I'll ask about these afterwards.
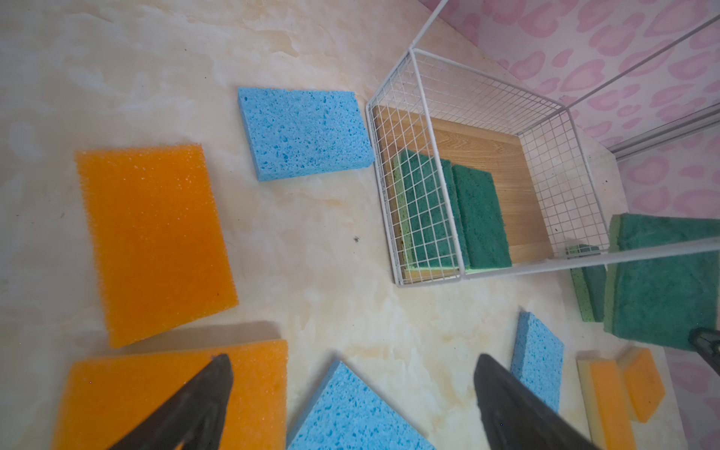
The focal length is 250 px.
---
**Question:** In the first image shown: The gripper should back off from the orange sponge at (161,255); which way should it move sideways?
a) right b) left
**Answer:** a

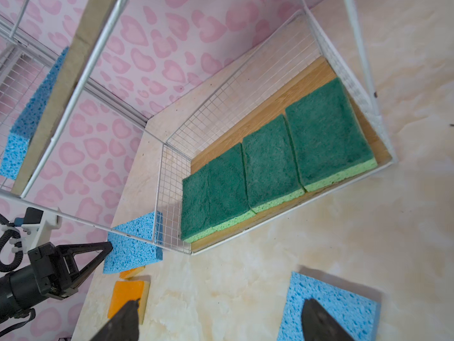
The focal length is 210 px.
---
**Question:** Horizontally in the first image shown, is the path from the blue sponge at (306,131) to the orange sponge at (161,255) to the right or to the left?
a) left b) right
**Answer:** a

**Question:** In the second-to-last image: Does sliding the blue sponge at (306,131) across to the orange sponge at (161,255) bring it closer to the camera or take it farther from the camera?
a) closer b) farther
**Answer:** a

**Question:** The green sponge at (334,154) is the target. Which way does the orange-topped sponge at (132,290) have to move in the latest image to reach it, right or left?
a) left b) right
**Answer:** b

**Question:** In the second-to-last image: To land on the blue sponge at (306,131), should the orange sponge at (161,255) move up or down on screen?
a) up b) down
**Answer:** a

